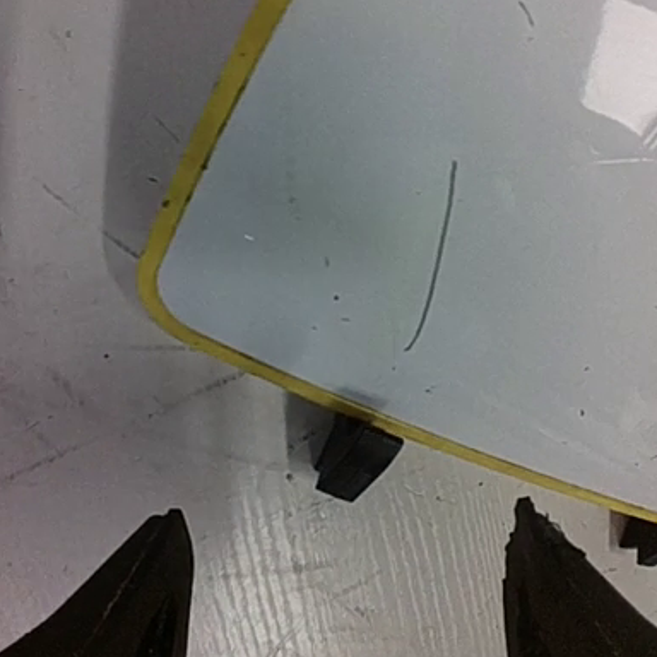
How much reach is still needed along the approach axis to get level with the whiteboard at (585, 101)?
Still 0.055 m.

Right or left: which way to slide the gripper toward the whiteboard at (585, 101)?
The answer is right.

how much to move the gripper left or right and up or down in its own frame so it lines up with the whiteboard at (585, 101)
You'd move 0.049 m right and 0.065 m up.

